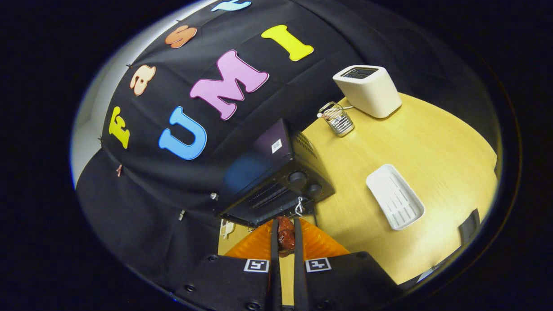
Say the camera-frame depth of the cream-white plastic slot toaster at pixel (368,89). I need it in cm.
Estimated at 31.1 centimeters.

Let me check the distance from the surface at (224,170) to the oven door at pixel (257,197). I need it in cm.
I get 51.0 centimeters.

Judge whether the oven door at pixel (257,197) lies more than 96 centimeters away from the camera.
nope

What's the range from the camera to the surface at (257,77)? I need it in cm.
Looks like 66.7 centimeters.

